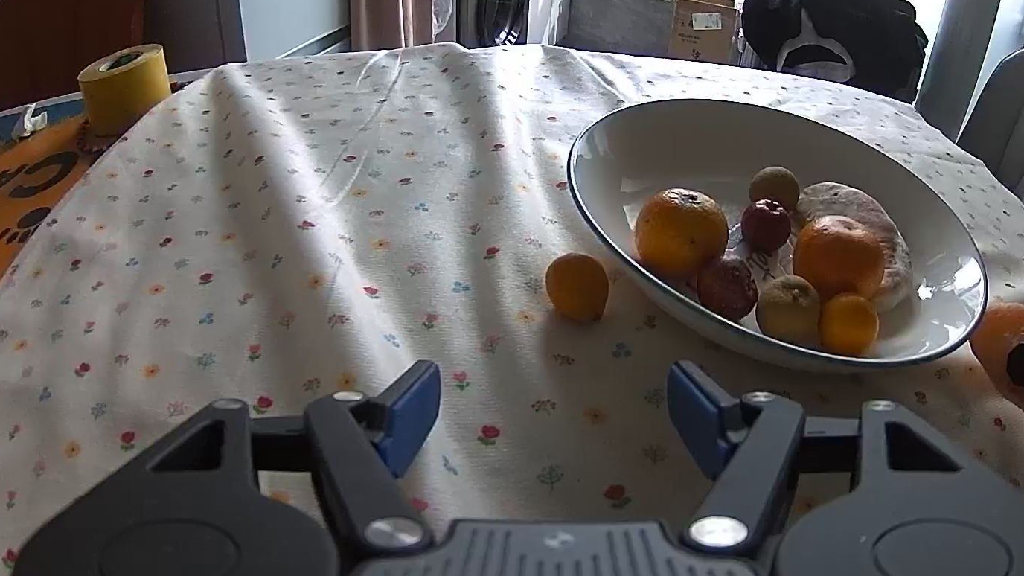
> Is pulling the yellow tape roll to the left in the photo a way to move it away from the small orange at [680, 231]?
yes
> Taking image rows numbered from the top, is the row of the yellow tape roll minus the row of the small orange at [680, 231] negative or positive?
negative
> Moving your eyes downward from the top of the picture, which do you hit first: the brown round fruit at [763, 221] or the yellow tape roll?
the yellow tape roll
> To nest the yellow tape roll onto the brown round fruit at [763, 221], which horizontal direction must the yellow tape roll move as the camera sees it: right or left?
right
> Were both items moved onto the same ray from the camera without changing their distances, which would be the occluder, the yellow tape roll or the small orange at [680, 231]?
the small orange
